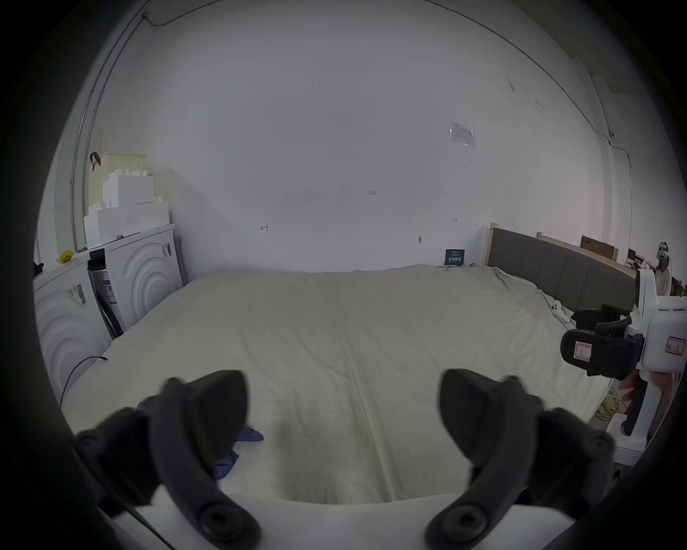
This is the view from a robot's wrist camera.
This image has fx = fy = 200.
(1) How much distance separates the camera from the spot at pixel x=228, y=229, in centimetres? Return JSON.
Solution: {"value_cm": 111.5}
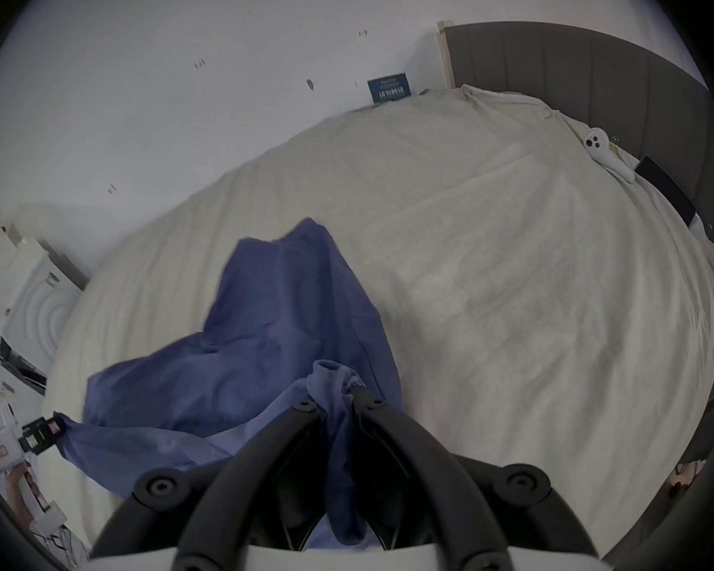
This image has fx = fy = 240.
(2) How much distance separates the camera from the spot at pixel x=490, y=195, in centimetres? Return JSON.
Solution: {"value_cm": 28.0}
